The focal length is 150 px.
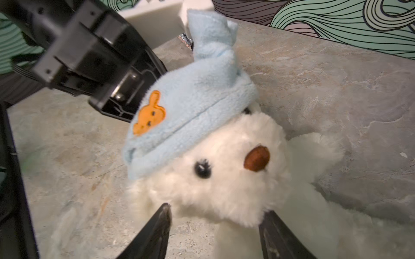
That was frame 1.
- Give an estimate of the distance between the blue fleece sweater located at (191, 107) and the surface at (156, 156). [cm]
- Approx. 3.5 cm
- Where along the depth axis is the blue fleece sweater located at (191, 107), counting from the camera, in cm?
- Approx. 8.4 cm
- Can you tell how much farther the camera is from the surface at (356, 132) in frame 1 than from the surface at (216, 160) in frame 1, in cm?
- Approx. 16.7 cm
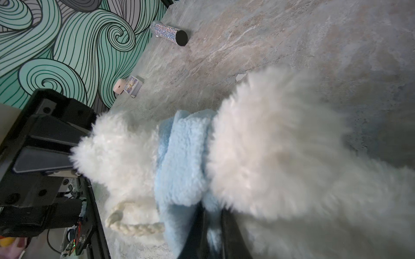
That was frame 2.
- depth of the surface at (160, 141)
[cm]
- Approx. 10.2 cm
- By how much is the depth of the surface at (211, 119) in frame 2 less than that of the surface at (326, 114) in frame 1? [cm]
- 20.6 cm
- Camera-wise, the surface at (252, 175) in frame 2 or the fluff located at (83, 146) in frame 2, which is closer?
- The surface at (252, 175) in frame 2
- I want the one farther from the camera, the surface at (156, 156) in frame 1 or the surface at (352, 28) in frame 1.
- The surface at (352, 28) in frame 1
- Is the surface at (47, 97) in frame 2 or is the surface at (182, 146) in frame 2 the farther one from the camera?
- The surface at (47, 97) in frame 2
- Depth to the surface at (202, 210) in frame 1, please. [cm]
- Approx. 9.1 cm
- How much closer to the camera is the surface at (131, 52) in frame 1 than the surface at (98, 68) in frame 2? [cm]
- 46.8 cm
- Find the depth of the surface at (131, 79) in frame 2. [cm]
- Approx. 52.6 cm
